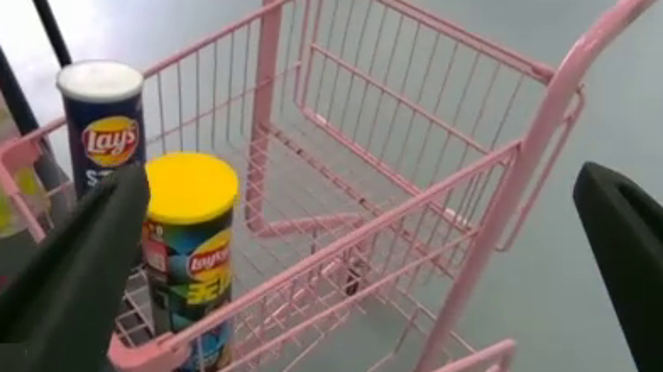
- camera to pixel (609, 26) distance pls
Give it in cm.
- Roughly 46.1 cm
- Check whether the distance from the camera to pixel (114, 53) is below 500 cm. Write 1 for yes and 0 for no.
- 1
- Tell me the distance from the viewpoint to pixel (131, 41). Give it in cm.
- Roughly 214.3 cm
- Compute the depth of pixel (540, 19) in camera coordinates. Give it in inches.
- Roughly 86.2 in
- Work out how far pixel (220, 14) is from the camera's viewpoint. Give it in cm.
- Roughly 226.1 cm
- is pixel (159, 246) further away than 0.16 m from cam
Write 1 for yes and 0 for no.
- 1
